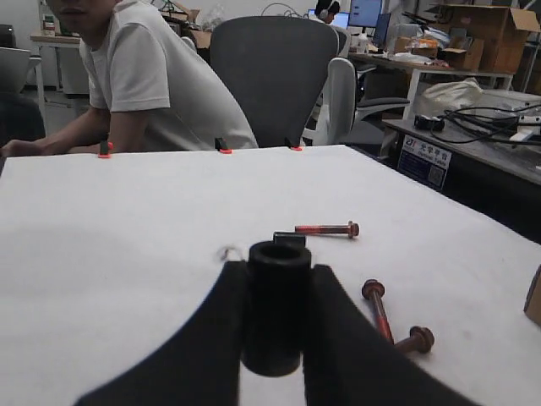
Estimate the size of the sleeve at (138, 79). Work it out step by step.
Real span: about 17.8 cm
Edge pixels: (135, 24), (140, 110)
Span in pixels = sqrt((140 - 135)^2 + (110 - 24)^2) = 86 px
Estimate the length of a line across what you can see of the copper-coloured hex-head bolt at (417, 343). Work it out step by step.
Real span: about 1.7 cm
Edge pixels: (410, 336), (426, 352)
Span in pixels = sqrt((426 - 410)^2 + (352 - 336)^2) = 23 px
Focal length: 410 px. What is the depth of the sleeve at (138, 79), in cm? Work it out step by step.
Distance from the camera = focal length * real span / span in pixels = 410 * 17.8 / 86 = 84.9 cm
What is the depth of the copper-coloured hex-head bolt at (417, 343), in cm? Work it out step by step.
Distance from the camera = focal length * real span / span in pixels = 410 * 1.7 / 23 = 30.3 cm
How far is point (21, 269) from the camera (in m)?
0.361
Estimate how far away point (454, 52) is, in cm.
336.2
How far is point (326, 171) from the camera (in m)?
0.714
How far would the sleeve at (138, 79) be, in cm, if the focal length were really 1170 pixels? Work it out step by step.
Distance from the camera = focal length * real span / span in pixels = 1170 * 17.8 / 86 = 242.2 cm
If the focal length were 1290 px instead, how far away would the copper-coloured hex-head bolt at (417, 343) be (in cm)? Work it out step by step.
Distance from the camera = focal length * real span / span in pixels = 1290 * 1.7 / 23 = 95.3 cm
